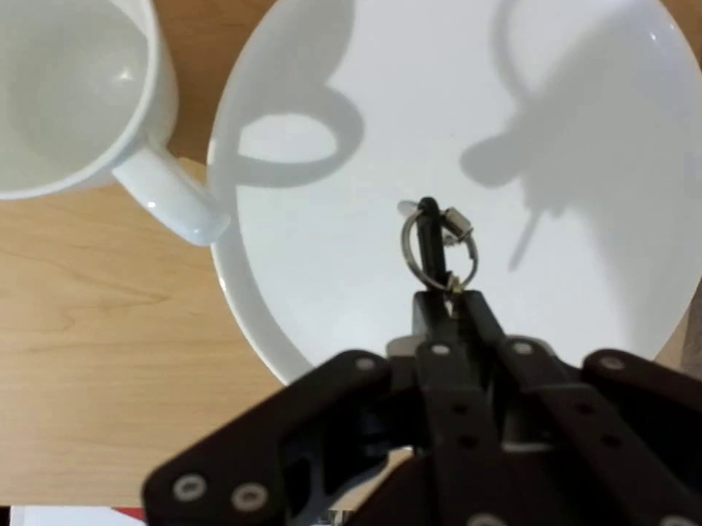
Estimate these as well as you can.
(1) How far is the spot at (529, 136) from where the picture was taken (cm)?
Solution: 28.2 centimetres.
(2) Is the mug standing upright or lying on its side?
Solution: The mug is standing upright.
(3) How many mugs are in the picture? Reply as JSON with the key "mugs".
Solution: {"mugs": 1}
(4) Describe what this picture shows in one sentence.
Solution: A black gripper with a small metal ring at its tip is held over a white plate on a wooden surface, with a white mug beside it.
